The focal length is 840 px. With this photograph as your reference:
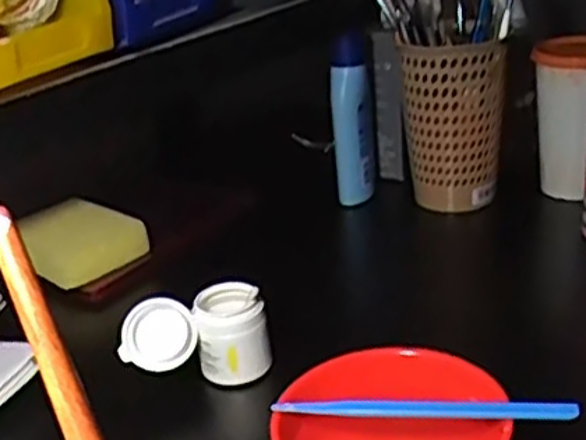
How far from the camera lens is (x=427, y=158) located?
0.69 meters

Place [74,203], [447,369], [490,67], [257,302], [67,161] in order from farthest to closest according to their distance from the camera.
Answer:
[67,161]
[74,203]
[490,67]
[257,302]
[447,369]

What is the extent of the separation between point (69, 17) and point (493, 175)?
37.2 cm

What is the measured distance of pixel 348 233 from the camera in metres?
0.78

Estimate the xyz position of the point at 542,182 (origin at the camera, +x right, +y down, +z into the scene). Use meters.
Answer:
(0.220, -0.033, 0.731)

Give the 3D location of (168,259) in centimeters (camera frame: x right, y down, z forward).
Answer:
(-12.6, 4.0, 85.2)

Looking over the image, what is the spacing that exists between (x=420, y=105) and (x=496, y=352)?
0.803 ft

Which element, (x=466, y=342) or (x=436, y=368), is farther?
(x=466, y=342)

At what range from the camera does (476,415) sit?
0.38m

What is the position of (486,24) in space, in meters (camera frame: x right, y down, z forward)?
(0.162, -0.164, 0.699)

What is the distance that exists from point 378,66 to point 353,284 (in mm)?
208

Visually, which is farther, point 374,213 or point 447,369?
point 374,213

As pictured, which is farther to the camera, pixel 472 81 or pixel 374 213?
pixel 374 213

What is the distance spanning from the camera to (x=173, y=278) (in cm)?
85.5

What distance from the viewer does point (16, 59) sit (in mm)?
472

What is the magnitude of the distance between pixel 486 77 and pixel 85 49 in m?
0.31

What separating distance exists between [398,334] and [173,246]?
0.792 ft

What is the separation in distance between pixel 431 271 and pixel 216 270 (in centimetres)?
22.5

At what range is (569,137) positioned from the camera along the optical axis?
657mm

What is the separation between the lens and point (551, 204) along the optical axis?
2.315 feet

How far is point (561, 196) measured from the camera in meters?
0.70

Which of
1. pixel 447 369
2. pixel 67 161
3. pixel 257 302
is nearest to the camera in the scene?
pixel 447 369

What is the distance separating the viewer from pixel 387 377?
0.43 meters
